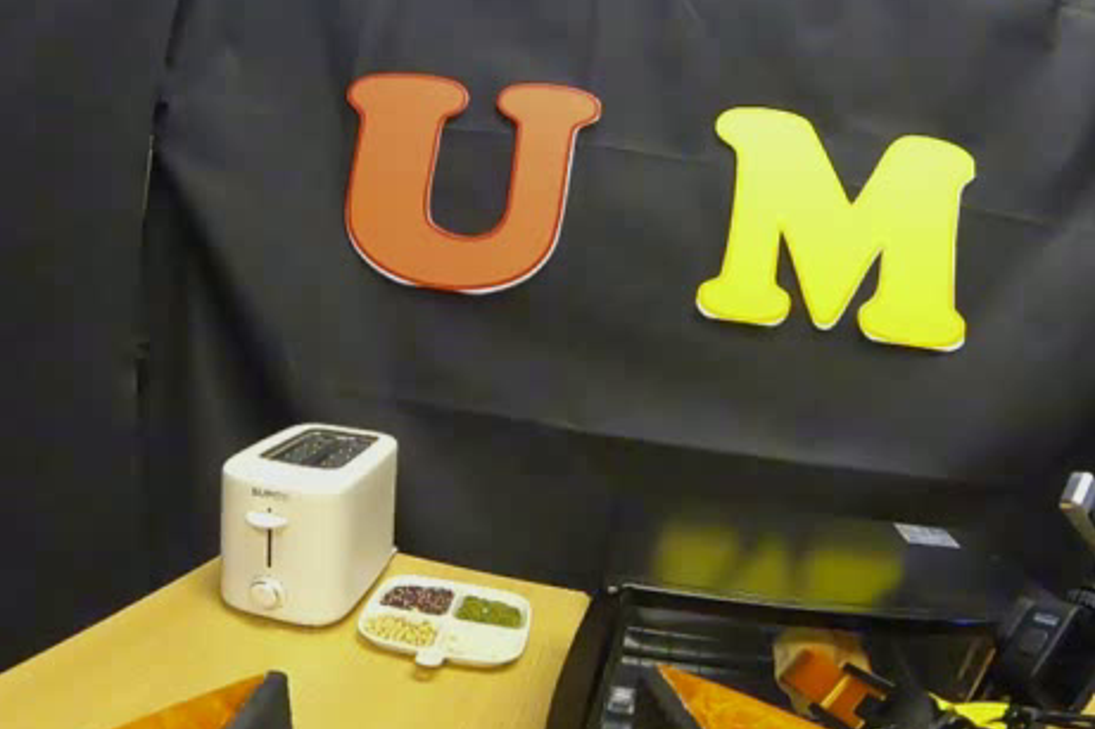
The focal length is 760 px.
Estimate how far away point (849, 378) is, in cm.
76.1
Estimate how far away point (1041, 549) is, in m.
0.719
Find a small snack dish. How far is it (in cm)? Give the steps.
Pixel: (445, 618)
Opposite edges: (357, 616), (528, 631)
Size in pixels = √((528 - 357)² + (631 - 616)²) = 172 px
Real size ≈ 14.4 cm
Depth = focal length × real size / size in pixels = 760 × 14.4 / 172 = 63.6 cm
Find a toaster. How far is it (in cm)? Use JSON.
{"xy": [309, 521], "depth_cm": 56.4}
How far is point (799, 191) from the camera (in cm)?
76.1
